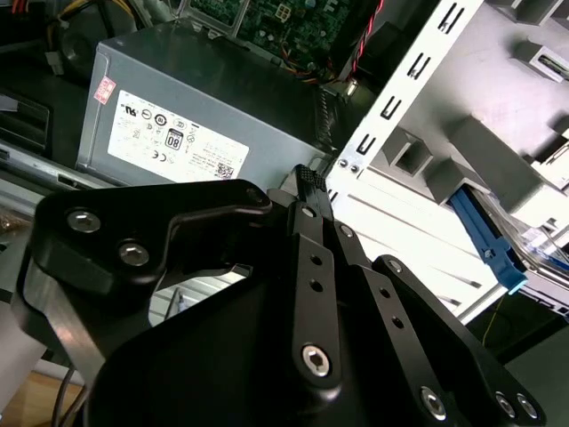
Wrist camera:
distance camera to the surface at (413, 364) ... 7.1 cm
distance camera to the surface at (187, 165) ... 21.4 cm
distance camera to the surface at (410, 276) ... 11.8 cm
distance camera to the surface at (513, 228) ... 30.0 cm
distance camera to the surface at (509, 368) ... 179.3 cm
distance camera to the surface at (283, 76) ... 29.3 cm
the surface at (513, 228) ↔ the surface at (413, 364) distance ... 28.6 cm
camera range to the surface at (364, 62) ... 17.6 cm
